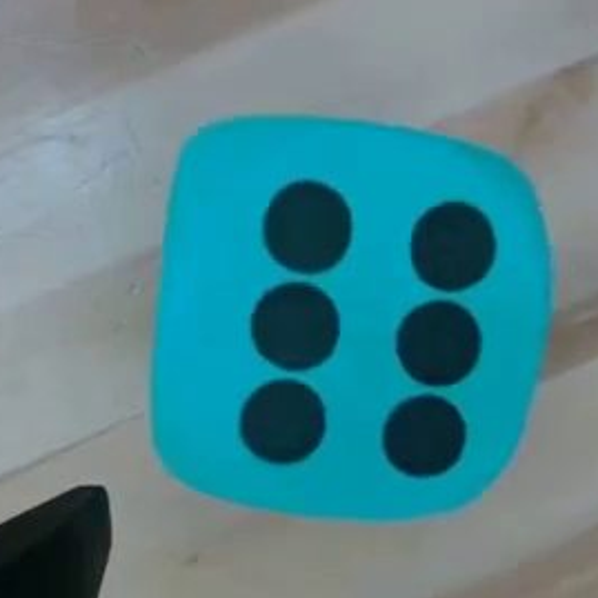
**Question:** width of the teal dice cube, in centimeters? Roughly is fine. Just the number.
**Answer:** 8

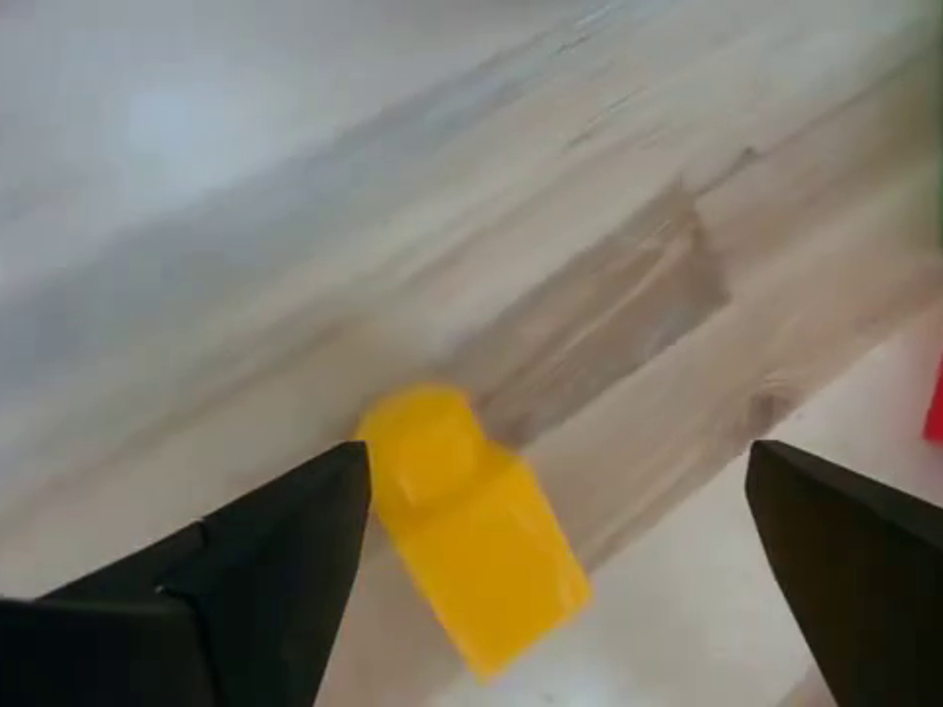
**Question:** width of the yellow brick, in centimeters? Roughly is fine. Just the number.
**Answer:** 3

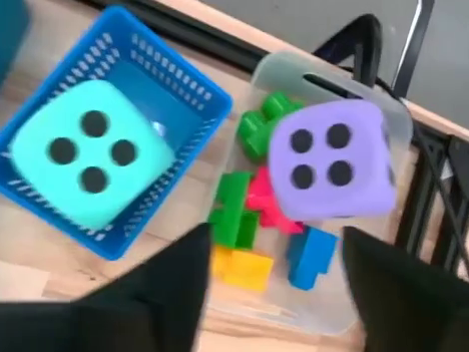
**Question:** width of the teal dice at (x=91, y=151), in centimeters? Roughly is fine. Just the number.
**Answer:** 8

